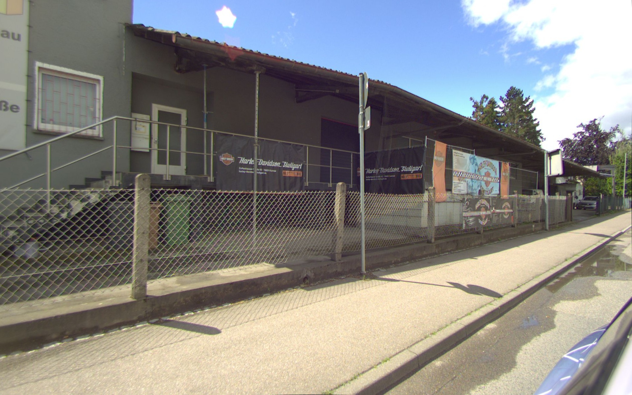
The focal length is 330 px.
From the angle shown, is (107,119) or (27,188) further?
(27,188)

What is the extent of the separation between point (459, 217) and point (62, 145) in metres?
11.1

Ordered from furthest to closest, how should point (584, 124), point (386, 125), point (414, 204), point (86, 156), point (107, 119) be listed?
point (584, 124)
point (386, 125)
point (414, 204)
point (86, 156)
point (107, 119)

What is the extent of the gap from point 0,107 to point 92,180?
2.05 m

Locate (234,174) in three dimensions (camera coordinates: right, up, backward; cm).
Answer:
(-191, 45, -807)

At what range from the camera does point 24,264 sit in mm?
5183

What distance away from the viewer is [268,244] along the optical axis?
740cm

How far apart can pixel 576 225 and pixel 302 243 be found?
15.4 metres

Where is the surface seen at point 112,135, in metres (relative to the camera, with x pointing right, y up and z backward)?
(-4.74, 1.34, -7.78)

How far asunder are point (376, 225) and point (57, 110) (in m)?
8.93

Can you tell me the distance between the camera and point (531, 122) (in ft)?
195

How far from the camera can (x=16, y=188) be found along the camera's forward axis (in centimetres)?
665

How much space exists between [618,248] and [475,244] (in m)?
4.79

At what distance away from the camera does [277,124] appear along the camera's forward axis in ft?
36.0

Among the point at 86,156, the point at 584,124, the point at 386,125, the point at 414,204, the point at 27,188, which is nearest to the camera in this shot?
the point at 27,188

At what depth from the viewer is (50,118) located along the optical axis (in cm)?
724

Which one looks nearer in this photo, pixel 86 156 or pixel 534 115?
pixel 86 156

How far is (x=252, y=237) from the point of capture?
8.18 metres

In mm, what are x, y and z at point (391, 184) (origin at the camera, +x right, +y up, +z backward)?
(2469, 274, -10117)

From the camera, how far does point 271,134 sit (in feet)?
35.6

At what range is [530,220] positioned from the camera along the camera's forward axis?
1453 cm

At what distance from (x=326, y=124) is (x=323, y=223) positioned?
12.5 feet

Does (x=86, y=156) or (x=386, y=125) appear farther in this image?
(x=386, y=125)
